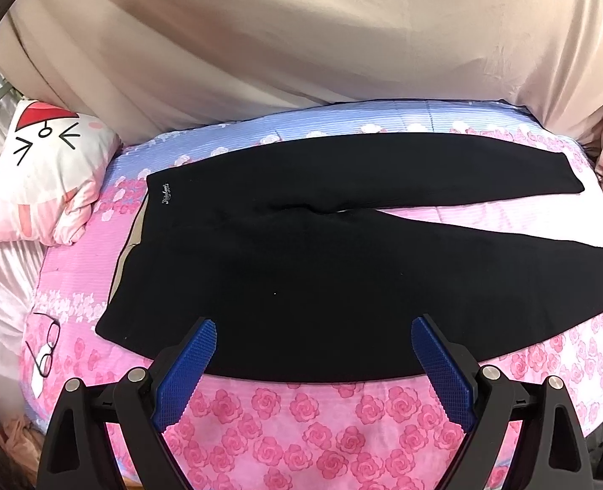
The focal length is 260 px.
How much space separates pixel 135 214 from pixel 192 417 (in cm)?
39.2

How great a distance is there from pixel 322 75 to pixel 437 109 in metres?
0.271

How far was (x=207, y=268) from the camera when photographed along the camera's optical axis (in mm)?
326

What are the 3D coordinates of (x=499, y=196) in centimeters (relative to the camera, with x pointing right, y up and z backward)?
(32.1, 8.0, -32.7)

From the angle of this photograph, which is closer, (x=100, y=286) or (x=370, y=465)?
(x=370, y=465)

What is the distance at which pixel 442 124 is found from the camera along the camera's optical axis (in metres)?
0.449

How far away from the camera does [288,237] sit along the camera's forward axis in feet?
1.102

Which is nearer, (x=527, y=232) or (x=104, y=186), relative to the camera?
(x=527, y=232)

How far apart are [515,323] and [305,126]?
503 millimetres

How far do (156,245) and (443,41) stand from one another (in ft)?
1.898

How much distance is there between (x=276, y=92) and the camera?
1.558ft

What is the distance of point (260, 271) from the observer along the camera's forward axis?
31.7cm

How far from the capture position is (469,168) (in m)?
0.349

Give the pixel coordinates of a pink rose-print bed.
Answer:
(313,437)

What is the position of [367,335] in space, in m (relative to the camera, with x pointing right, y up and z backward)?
(0.071, -0.099, -0.264)

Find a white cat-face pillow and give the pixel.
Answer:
(44, 176)

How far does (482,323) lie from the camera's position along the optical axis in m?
0.242

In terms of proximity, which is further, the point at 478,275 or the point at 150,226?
the point at 150,226

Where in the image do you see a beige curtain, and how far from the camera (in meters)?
[313, 37], 0.328 meters

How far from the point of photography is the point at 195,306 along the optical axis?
301 mm
